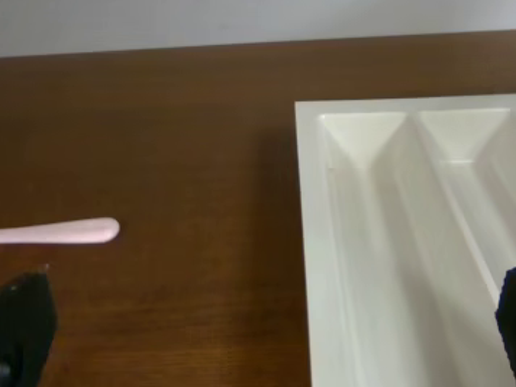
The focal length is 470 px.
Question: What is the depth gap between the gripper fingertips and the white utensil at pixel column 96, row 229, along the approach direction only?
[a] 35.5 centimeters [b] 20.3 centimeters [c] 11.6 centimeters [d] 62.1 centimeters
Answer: [b] 20.3 centimeters

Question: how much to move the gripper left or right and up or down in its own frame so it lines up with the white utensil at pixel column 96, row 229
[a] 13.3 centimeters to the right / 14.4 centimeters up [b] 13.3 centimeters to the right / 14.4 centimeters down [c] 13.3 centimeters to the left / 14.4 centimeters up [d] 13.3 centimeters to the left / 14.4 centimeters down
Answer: [d] 13.3 centimeters to the left / 14.4 centimeters down

